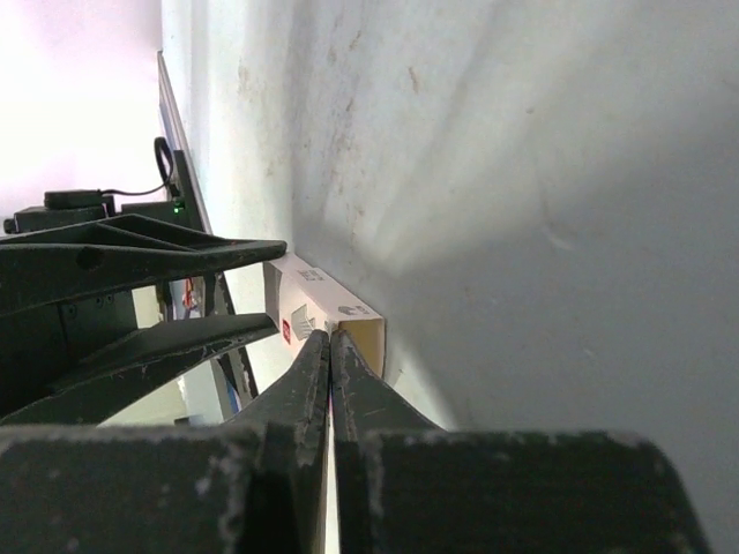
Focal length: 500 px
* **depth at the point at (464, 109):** 10.6 centimetres.
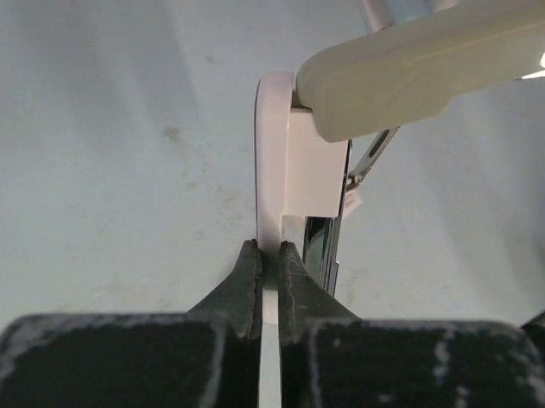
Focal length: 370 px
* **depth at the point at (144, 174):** 26.3 centimetres.
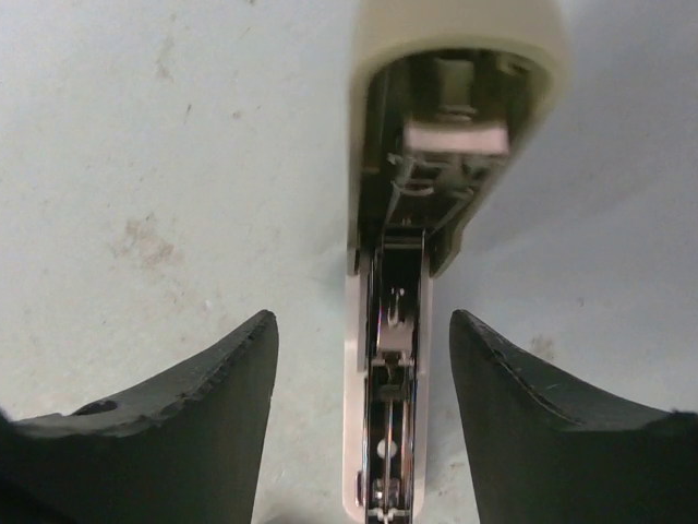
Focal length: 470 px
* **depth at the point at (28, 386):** 17.6 centimetres.
